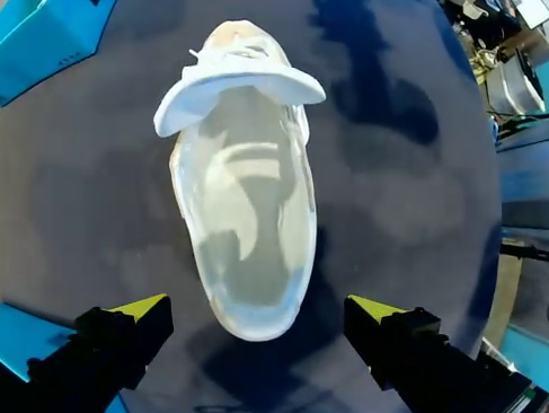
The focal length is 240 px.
please estimate depth for the surface at (395, 284)
(a) 25.1 centimeters
(b) 44.0 centimeters
(c) 77.1 centimeters
(a)
how far is it the surface at (289, 340) to the surface at (313, 375)
(a) 6.8 centimeters
(b) 12.3 centimeters
(c) 21.9 centimeters
(a)
the depth at the surface at (313, 375)?
(a) 24.3 centimeters
(b) 45.1 centimeters
(c) 7.0 centimeters
(d) 13.1 centimeters
(a)
How far into the scene is the surface at (127, 193), counting from the camera?
(a) 23.0 centimeters
(b) 15.3 centimeters
(a)
What depth would a depth sensor at the camera report for the surface at (289, 340)?
(a) 36.2 centimeters
(b) 54.3 centimeters
(c) 81.5 centimeters
(d) 24.1 centimeters
(d)
i need the depth for the surface at (406, 251)
(a) 58.1 centimeters
(b) 38.3 centimeters
(c) 88.0 centimeters
(d) 25.3 centimeters
(d)
In this image, is the surface at (60, 282) over 10 centimeters away from the camera?
(a) No
(b) Yes
(b)
